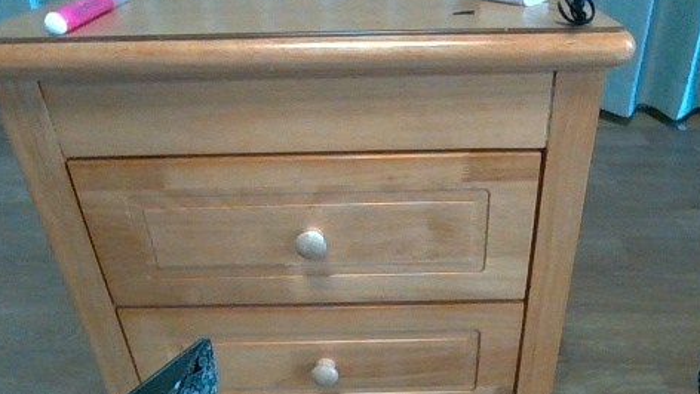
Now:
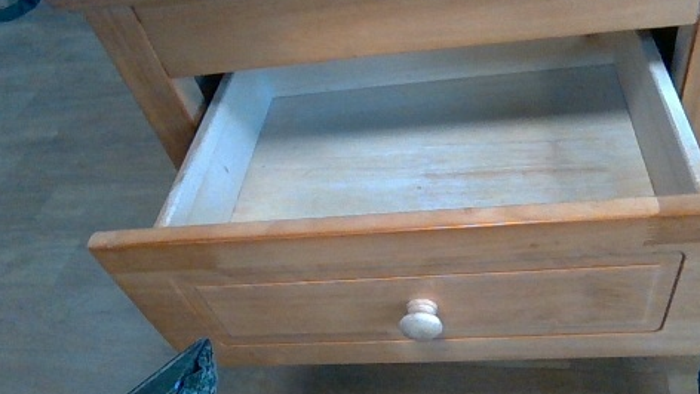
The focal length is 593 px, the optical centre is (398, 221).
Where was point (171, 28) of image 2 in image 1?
[74, 108]
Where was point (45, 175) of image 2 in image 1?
out of view
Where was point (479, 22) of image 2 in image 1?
[363, 129]
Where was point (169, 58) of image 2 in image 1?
[67, 136]
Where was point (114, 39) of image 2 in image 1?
[15, 112]
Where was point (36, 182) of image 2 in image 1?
out of view
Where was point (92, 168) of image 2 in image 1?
out of view
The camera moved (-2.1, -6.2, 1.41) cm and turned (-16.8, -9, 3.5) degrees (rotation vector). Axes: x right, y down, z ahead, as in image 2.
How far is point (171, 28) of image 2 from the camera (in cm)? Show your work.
Same point in image 1: (74, 108)
Lens distortion: small
Without the rotation = (74, 108) rotated by (16.8, 9, -3.5) degrees = (150, -54)
Shift in y = -54 - 28 = -82 px
Pixels from centre = -54 - 221 = -275 px
Depth = (focal length * move down - pixels from centre * move ahead) / shift = (593 * (-6.2) - (-275) * 1.41) / (-82) = (-3676.6 - (-387.75)) / (-82) = -3288.85 / (-82) = 40.1 cm
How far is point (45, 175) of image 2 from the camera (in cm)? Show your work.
Same point in image 1: out of view, so can't triangulate
Depth ≈ 106.6 cm
